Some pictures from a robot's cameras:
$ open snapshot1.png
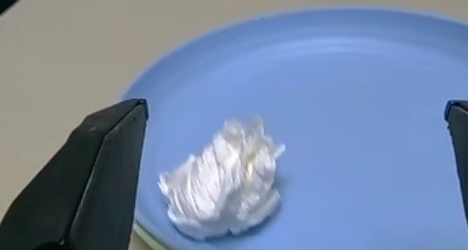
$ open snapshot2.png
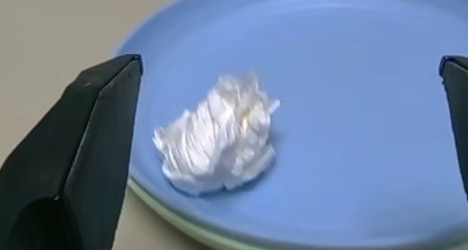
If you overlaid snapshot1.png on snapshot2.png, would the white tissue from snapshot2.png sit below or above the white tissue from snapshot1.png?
above
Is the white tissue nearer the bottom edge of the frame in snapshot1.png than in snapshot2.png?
yes
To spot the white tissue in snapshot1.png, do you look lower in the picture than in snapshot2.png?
yes
